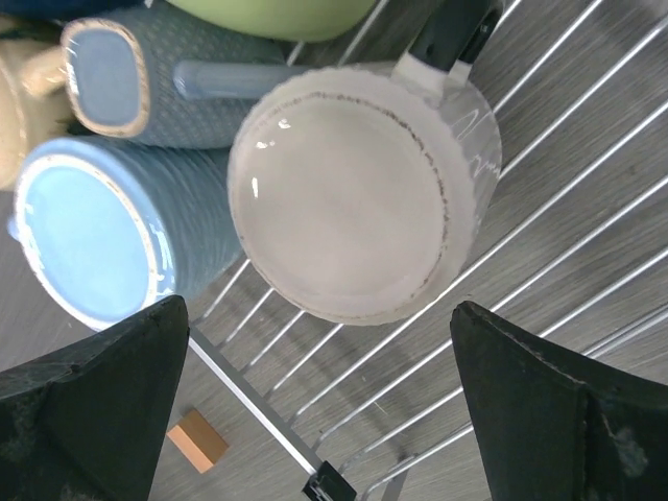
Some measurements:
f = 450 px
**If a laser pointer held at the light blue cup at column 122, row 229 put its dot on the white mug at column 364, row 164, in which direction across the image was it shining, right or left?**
Right.

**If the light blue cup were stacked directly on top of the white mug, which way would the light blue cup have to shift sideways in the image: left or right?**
Right.

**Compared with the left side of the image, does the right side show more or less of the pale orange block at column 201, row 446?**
Less.

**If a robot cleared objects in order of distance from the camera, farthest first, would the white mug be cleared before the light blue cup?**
No.

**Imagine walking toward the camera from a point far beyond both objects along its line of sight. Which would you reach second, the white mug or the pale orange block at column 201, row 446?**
The white mug.

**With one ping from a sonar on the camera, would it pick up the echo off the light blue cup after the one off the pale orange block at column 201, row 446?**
No.

